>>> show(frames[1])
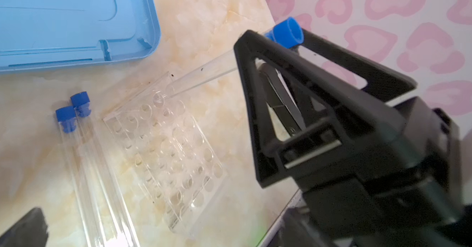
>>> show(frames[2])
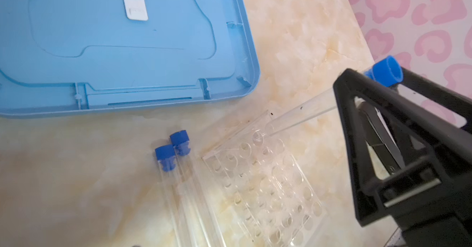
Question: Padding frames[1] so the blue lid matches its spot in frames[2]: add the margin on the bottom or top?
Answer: Top

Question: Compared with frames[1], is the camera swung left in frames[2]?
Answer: Yes

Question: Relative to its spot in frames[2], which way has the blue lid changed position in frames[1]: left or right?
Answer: Left

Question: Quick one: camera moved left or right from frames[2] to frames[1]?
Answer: Right

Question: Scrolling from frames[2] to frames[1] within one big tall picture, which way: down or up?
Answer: Down

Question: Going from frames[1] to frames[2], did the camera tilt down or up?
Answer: Up

